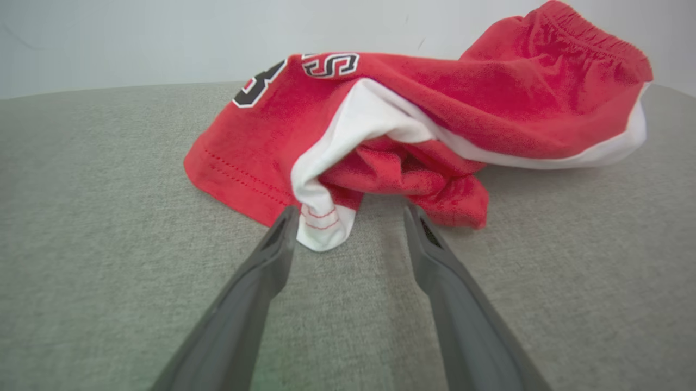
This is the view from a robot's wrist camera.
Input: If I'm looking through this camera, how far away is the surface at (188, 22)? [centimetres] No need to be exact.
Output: 34 cm
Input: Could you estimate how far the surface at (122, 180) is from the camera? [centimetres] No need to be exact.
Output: 13 cm
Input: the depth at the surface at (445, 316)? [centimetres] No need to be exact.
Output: 7 cm
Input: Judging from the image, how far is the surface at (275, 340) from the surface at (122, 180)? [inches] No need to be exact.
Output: 5 in
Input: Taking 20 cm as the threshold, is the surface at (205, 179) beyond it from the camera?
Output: nope
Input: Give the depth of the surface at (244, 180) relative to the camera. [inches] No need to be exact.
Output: 5 in
